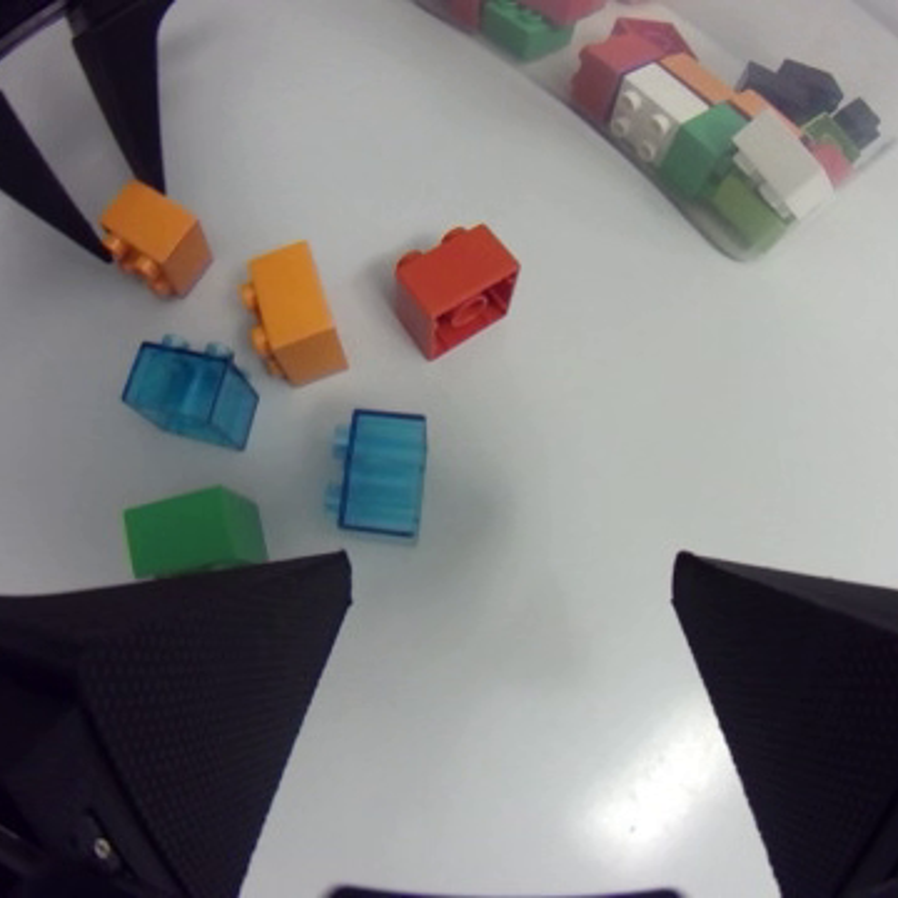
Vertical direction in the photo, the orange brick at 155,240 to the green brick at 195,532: down.
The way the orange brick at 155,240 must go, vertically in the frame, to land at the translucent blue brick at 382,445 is down.
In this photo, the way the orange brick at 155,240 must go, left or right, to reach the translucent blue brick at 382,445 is right.
